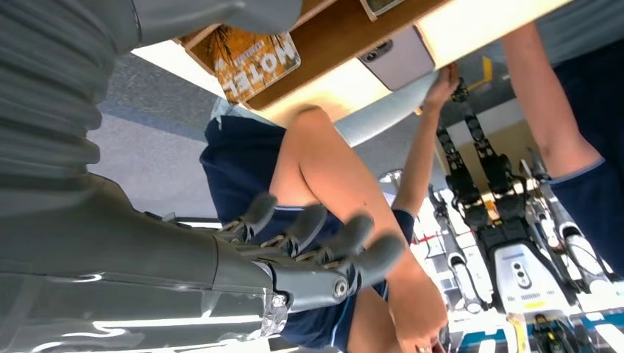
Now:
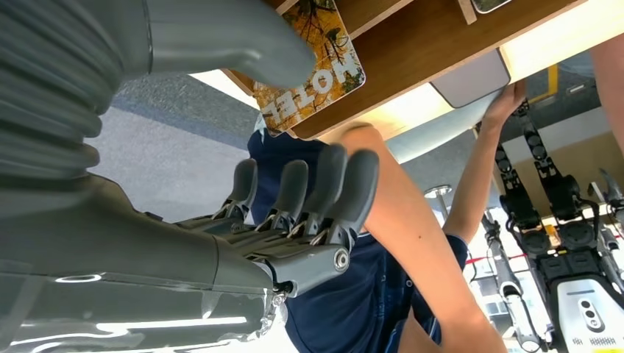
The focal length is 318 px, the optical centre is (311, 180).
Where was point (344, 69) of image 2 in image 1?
[284, 53]
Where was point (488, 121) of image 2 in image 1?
[428, 105]
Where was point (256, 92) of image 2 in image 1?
[217, 72]
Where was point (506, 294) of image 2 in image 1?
[453, 264]
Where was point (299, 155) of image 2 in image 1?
[257, 141]
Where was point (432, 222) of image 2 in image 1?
[376, 190]
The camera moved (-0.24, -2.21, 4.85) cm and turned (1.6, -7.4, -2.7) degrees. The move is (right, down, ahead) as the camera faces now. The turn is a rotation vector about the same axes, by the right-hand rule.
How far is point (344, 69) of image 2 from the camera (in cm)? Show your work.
Match in image 1: (284, 53)
Lens distortion: small
Corrected for the turn = (284, 53) rotated by (-1.6, 7.4, 2.7) degrees = (331, 63)
Shift in x = 331 - 344 = -13 px
Pixels from centre = 331 - 311 = 20 px
Depth = (focal length * move right - pixels from centre * move ahead) / shift = (318 * (-0.24) - 20 * 4.85) / (-13) = (-76.32 - 97) / (-13) = -173.32 / (-13) = 13.3 cm
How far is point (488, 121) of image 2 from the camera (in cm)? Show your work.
Match in image 1: (428, 105)
Lens distortion: small
Corrected for the turn = (428, 105) rotated by (-1.6, 7.4, 2.7) degrees = (480, 117)
Shift in x = 480 - 488 = -8 px, too small to triangulate
Depth by eye: about 86.4 cm
